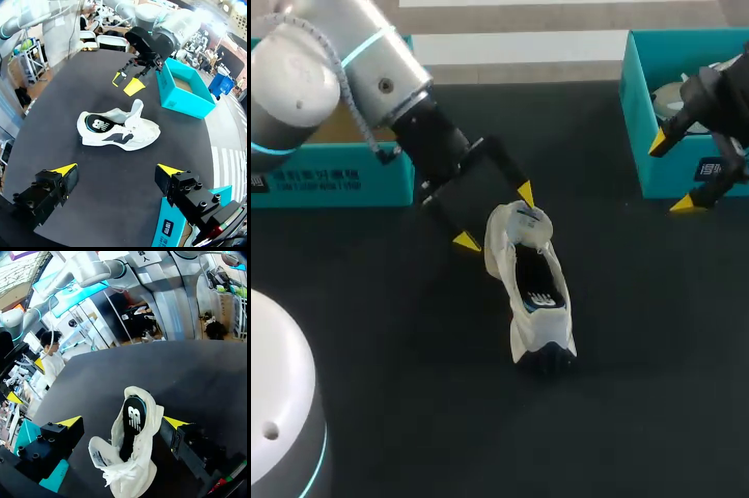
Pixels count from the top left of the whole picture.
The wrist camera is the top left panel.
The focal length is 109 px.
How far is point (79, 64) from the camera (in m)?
0.624
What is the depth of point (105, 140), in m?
0.332
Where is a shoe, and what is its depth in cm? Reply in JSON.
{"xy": [120, 129], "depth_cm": 30.3}
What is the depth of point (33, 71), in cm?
136.6
